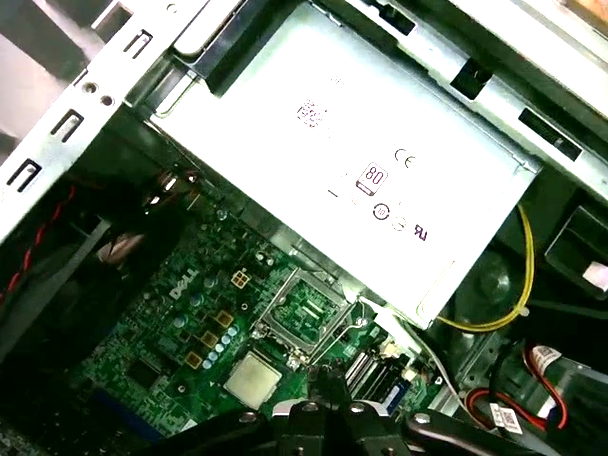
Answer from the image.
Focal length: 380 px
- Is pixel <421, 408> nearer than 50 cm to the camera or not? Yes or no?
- Yes
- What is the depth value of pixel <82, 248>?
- 13.9 cm
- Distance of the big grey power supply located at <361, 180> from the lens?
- 14.7 cm
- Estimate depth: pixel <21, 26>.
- 24.0 cm
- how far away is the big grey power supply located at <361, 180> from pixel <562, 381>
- 26.6 cm
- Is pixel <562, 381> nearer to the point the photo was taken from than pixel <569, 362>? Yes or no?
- No
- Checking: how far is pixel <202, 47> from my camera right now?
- 13.6 cm
